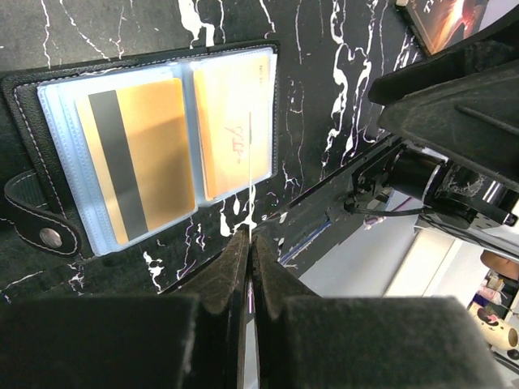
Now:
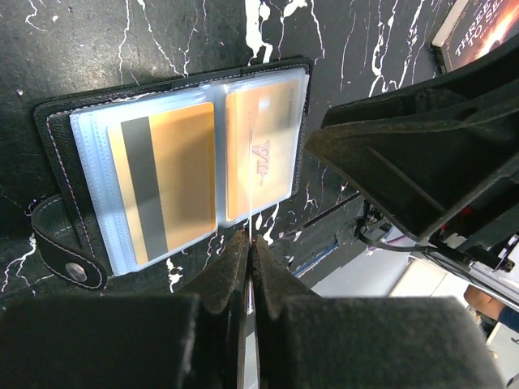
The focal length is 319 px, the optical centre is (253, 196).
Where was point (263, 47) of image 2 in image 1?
[204, 28]
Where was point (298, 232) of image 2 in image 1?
[283, 214]
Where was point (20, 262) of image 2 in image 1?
out of view
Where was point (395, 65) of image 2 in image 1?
[358, 30]
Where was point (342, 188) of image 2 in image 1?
[323, 164]
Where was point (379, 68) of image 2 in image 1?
[340, 36]
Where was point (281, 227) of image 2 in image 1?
[263, 209]
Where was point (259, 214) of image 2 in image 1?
[237, 196]
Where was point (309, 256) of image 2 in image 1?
[301, 236]
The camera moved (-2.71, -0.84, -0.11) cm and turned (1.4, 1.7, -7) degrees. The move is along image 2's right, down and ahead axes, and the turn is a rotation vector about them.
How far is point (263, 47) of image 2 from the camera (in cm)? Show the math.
In image 1: (204, 28)
Lens distortion: small
Without the rotation = (204, 28) rotated by (-1.4, -1.7, 7) degrees = (215, 32)
Shift in x = 215 - 263 = -48 px
Pixels from centre = 215 - 253 = -38 px
Depth = (focal length * move right - pixels from centre * move ahead) / shift = (319 * (-2.71) - (-38) * (-0.11)) / (-48) = (-864.49 - 4.18) / (-48) = -868.67 / (-48) = 18.1 cm
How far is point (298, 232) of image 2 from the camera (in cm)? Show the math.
In image 1: (283, 214)
Lens distortion: small
Without the rotation = (283, 214) rotated by (-1.4, -1.7, 7) degrees = (271, 225)
Shift in x = 271 - 298 = -27 px
Pixels from centre = 271 - 253 = 18 px
Depth = (focal length * move right - pixels from centre * move ahead) / shift = (319 * (-2.71) - 18 * (-0.11)) / (-27) = (-864.49 - (-1.98)) / (-27) = -862.51 / (-27) = 31.9 cm
